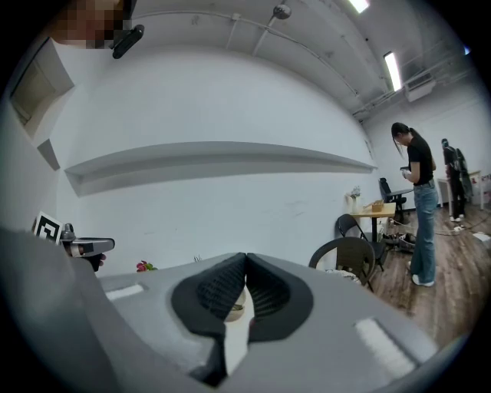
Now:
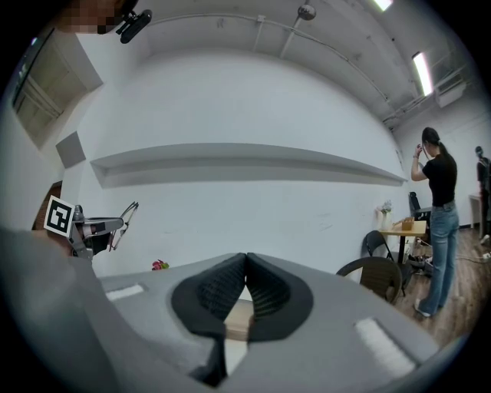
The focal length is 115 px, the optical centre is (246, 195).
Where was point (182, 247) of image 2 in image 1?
[163, 246]
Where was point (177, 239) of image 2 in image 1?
[157, 239]
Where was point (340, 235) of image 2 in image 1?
[312, 221]
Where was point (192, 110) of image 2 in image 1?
[164, 111]
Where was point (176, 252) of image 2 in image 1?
[158, 252]
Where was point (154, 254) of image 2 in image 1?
[136, 256]
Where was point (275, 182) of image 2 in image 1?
[246, 176]
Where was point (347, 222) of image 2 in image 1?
[318, 209]
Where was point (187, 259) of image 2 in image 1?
[169, 256]
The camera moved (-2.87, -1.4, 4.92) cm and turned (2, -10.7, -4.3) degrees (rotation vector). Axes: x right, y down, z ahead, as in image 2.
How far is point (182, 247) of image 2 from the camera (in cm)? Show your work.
Same point in image 1: (163, 246)
Lens distortion: too large to triangulate
Estimated depth ≈ 57.5 cm
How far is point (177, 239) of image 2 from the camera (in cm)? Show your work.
Same point in image 1: (157, 239)
Lens distortion: too large to triangulate
Estimated depth ≈ 57.7 cm
